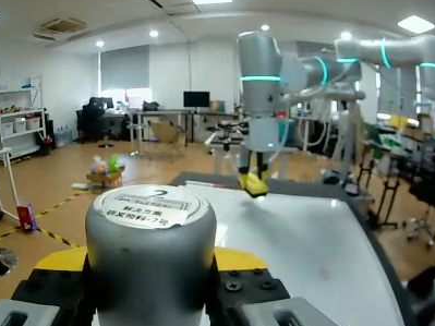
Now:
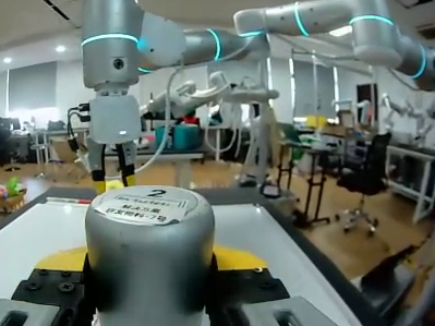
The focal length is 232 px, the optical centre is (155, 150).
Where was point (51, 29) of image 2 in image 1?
[145, 16]
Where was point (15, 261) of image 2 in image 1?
hidden
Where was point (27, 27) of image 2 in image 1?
[120, 14]
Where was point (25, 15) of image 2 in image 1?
[118, 4]
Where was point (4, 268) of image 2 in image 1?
hidden
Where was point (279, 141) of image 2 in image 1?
[363, 140]
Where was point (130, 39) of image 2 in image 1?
[276, 80]
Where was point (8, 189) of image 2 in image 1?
[108, 165]
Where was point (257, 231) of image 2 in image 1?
[341, 220]
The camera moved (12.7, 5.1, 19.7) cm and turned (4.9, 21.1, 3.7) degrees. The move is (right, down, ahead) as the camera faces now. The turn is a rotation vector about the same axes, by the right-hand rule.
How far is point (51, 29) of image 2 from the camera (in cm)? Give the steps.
Match in image 1: (145, 16)
Lens distortion: too large to triangulate
Depth by eye: about 338.1 cm
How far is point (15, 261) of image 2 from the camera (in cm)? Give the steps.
Match in image 1: hidden, so can't triangulate
Depth by eye: about 30.3 cm
